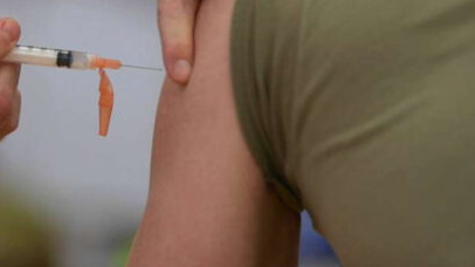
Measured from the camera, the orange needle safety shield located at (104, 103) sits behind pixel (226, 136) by eleven centimetres.
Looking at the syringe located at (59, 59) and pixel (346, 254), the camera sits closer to pixel (346, 254).
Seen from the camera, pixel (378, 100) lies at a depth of sixty-one centimetres.
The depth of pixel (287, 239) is sixty-eight centimetres.
